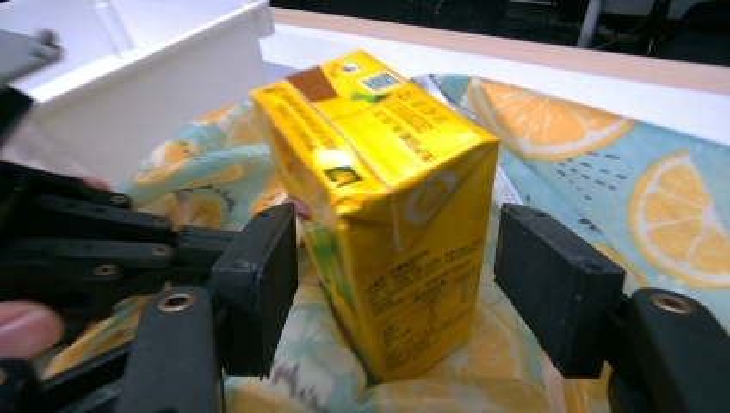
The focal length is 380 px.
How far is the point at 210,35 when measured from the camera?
25.8 centimetres

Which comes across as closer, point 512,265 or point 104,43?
point 512,265

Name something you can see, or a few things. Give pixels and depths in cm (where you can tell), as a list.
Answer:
- bag (601, 162)
- carton (388, 172): 8.5 cm

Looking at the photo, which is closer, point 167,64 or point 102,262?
point 102,262

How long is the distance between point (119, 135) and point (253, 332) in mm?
228

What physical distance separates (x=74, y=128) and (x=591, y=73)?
1.260ft

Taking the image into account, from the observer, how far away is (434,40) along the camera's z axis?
0.40 metres

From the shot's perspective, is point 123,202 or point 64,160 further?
point 64,160

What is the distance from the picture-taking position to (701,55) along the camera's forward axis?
28.10 inches

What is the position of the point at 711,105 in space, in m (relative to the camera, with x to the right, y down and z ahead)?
(0.240, -0.069, 0.257)

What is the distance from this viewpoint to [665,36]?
2.588ft

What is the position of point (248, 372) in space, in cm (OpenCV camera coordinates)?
(-2.2, 3.2, 7.1)

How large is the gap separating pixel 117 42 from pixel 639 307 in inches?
21.99

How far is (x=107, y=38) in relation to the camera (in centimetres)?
44.5

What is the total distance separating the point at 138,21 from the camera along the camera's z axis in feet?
1.36

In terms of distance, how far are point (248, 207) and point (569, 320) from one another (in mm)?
168

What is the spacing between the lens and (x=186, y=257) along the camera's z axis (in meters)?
0.15

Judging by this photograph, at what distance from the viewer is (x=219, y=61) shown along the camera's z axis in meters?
0.27
